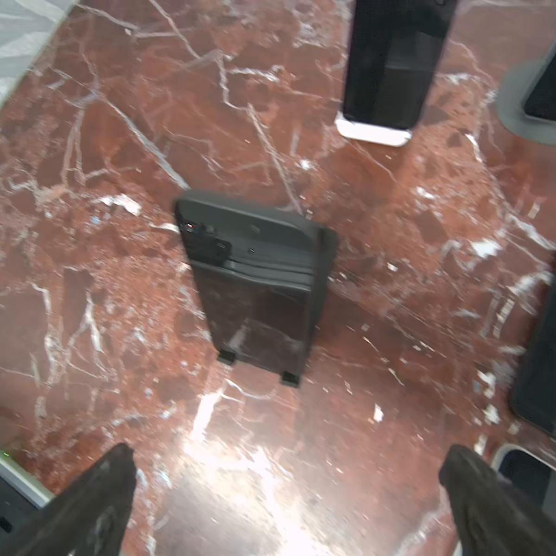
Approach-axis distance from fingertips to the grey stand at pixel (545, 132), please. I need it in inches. 9.6in ahead.
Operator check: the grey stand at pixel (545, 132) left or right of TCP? Right!
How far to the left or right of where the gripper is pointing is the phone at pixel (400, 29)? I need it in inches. Maybe 3.4in to the right.
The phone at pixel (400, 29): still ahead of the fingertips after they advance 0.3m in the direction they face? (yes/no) no
